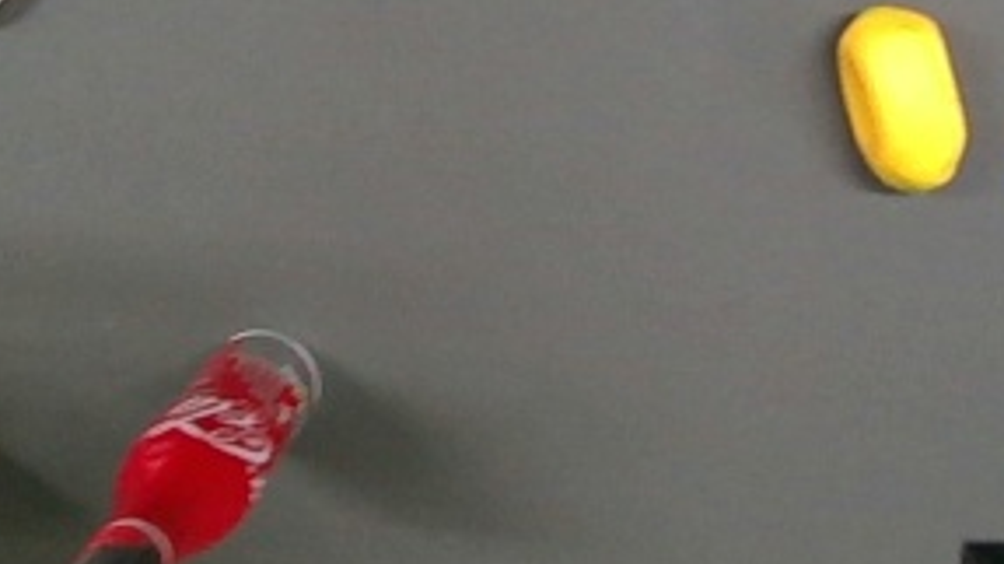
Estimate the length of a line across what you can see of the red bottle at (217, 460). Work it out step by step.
Actual size ≈ 4.6 cm
Opposite edges: (158, 425), (260, 486)
Size in the image = √((260 − 158)² + (486 − 425)²) = 119 px
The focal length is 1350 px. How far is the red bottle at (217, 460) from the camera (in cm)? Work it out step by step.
Depth = focal length × actual size / size in the image = 1350 × 4.6 / 119 = 52.2 cm
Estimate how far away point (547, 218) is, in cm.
62.1
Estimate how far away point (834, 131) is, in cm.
61.4
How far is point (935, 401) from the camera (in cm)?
63.7
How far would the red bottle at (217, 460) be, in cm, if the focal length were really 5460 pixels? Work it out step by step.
Depth = focal length × actual size / size in the image = 5460 × 4.6 / 119 = 211.1 cm
